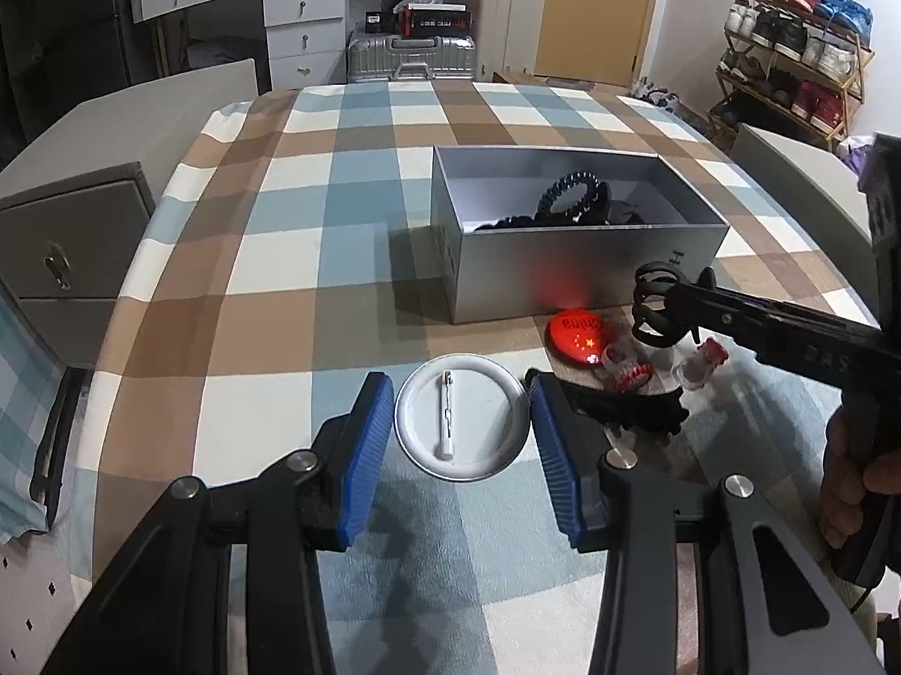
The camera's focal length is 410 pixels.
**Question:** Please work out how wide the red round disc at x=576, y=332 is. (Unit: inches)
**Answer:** 1.4 inches.

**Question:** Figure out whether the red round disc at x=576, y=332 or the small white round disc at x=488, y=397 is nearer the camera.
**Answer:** The small white round disc.

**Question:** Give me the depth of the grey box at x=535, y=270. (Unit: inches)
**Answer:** 8.3 inches.

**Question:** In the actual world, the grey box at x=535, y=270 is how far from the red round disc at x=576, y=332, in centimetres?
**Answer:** 4.5 centimetres.

